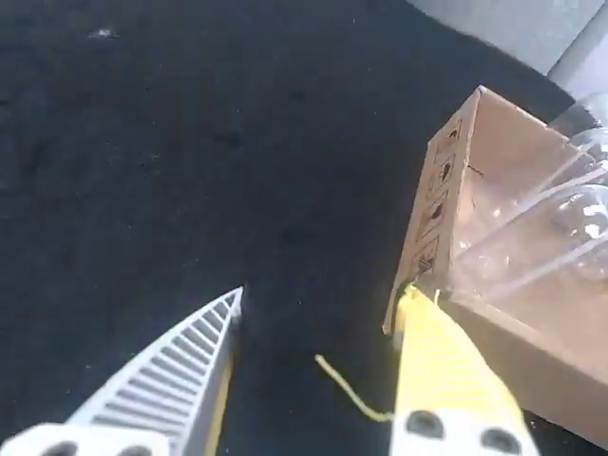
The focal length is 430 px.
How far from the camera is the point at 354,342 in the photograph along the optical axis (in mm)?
202

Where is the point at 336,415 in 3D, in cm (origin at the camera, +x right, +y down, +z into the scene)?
(1.8, 8.2, 18.3)

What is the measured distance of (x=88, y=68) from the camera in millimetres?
232

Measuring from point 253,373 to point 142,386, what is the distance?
0.325 feet

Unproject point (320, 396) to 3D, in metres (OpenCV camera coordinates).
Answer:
(0.011, 0.075, 0.185)

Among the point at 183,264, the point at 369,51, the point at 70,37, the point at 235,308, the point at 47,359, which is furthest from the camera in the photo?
the point at 369,51

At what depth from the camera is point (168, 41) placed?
26.2 centimetres

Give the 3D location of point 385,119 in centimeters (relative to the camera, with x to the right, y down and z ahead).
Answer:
(6.2, -6.9, 29.1)

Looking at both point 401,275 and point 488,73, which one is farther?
point 488,73

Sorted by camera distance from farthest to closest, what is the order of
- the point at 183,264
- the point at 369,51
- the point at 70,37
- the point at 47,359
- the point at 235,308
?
the point at 369,51 → the point at 70,37 → the point at 183,264 → the point at 47,359 → the point at 235,308

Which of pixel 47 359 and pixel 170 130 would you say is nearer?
pixel 47 359

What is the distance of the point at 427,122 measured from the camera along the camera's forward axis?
30.5 centimetres

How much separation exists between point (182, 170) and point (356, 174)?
10.1 cm

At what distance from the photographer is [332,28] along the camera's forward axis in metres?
0.326

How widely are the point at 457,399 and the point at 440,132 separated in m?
0.227

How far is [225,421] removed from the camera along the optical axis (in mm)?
168

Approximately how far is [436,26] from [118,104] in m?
0.286

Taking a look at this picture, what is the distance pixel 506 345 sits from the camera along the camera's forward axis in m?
0.160

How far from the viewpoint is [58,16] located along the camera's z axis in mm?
243

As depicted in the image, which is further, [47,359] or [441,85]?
[441,85]

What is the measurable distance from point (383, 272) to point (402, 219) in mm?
39

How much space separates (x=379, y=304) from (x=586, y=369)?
88 mm

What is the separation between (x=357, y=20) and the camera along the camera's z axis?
0.341 m
